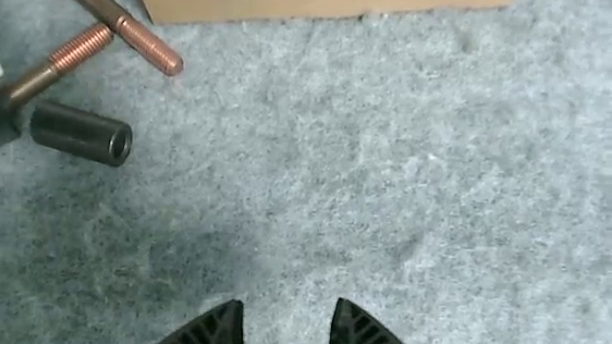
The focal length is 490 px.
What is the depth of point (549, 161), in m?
0.192
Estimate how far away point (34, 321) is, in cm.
18.5
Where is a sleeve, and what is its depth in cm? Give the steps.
Pixel: (82, 132)
Endpoints: (74, 155), (87, 111)
Size in pixels = sqrt((87 - 74)**2 + (155 - 111)**2) = 46 px
Actual size ~ 1.8 cm
Distance = focal length * actual size / size in pixels = 490 * 1.8 / 46 = 19.2 cm
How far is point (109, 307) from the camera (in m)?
0.185
